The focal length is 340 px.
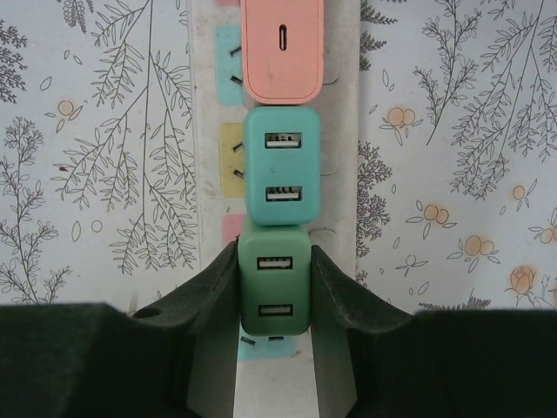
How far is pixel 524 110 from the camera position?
203mm

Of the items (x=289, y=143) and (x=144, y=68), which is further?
(x=144, y=68)

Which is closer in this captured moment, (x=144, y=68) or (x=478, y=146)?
(x=144, y=68)

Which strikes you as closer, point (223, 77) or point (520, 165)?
point (223, 77)

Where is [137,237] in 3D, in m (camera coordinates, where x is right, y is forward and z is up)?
(-0.079, 0.188, -0.016)

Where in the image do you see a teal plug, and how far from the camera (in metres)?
[281,166], 0.114 metres

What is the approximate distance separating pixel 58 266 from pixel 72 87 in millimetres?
96

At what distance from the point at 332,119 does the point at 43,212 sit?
0.516ft

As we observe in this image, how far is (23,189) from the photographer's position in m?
0.177

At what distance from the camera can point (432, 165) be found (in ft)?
0.662

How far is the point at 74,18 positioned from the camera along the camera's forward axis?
168 mm

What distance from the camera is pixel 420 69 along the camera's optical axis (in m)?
0.192

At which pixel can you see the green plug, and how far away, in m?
[275,283], 0.121 m

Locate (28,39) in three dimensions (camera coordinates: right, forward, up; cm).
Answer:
(-12.4, 16.7, 8.2)

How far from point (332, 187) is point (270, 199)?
0.190 ft

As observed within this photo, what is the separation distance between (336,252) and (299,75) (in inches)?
3.58

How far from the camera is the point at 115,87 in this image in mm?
175

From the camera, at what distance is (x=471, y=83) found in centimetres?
19.7

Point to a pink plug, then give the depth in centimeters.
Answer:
(281,48), 11.3 centimeters

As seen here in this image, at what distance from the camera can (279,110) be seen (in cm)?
11.2
